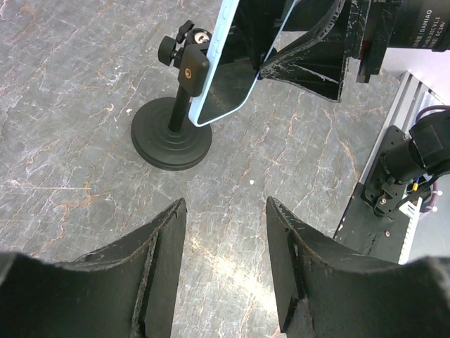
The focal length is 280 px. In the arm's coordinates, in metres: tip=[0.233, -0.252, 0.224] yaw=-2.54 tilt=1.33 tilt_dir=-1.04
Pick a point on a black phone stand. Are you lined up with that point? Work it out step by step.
Black phone stand: pixel (167, 141)
Where the gripper would land if lowered vertically: (177, 258)
Gap right in the image ≈ -0.027 m
Gap up in the image ≈ 0.147 m
Image right, in the arm's axes = (cos(yaw), sin(yaw)) = (cos(-2.54), sin(-2.54)) = (-0.824, -0.566)
Image up, in the arm's axes = (-sin(yaw), cos(yaw)) = (0.566, -0.824)
Move = gap right * image right + gap up * image up = -0.027 * (-0.824, -0.566) + 0.147 * (0.566, -0.824) = (0.105, -0.106) m
Target = tip + move = (0.233, -0.252) + (0.105, -0.106) = (0.338, -0.358) m
Distance to move = sqrt(0.105^2 + (-0.106)^2) = 0.149 m
Lined up (within 0.02 m)? 0.149 >= 0.02, so no
